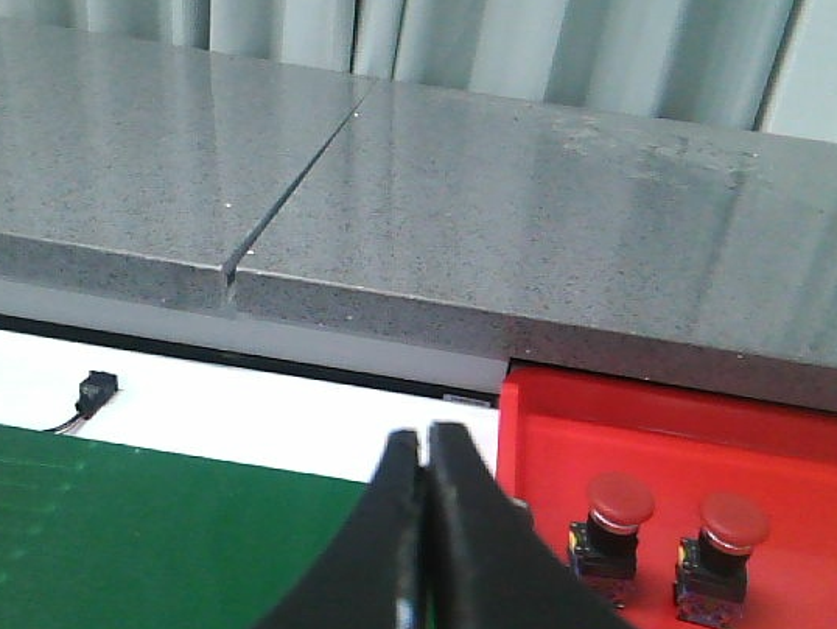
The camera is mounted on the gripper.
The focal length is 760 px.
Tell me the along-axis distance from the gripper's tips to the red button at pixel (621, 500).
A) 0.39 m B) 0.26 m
B
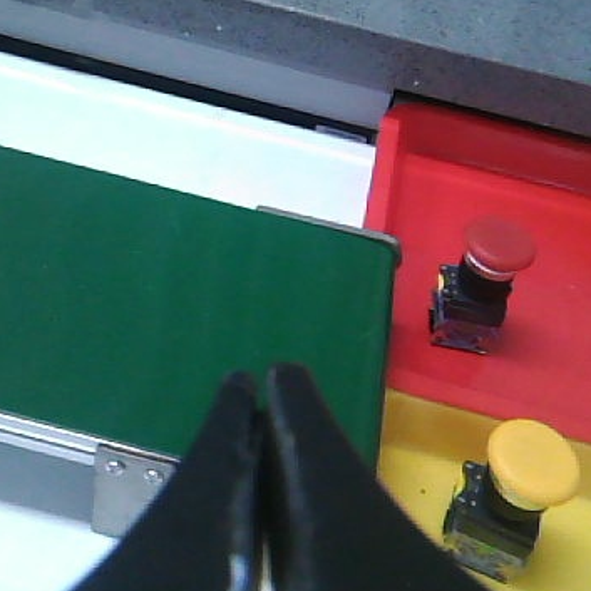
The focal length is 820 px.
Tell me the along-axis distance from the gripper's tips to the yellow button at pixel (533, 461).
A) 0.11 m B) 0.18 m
B
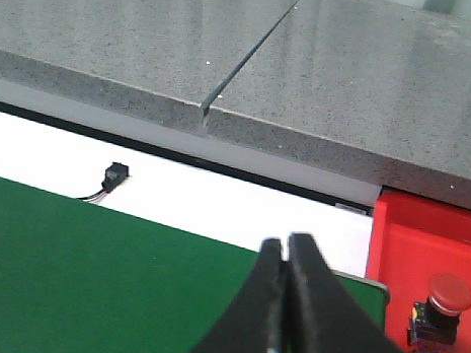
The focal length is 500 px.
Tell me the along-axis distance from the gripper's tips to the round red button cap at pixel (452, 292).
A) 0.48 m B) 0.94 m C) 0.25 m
C
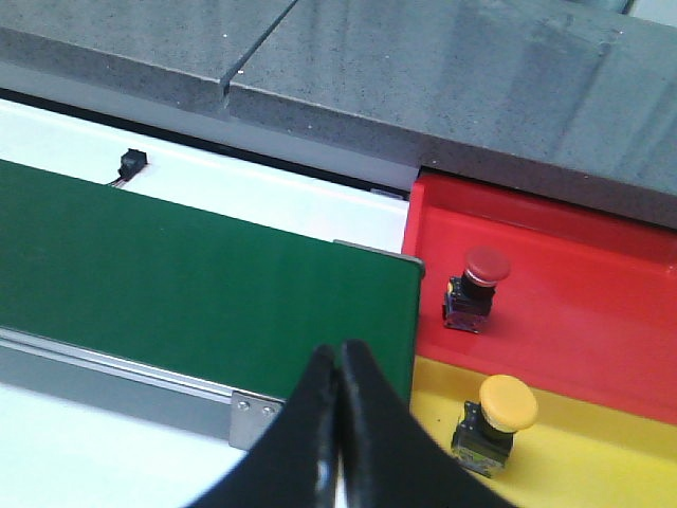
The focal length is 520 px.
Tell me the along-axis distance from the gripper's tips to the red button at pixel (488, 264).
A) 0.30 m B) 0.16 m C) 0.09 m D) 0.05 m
A
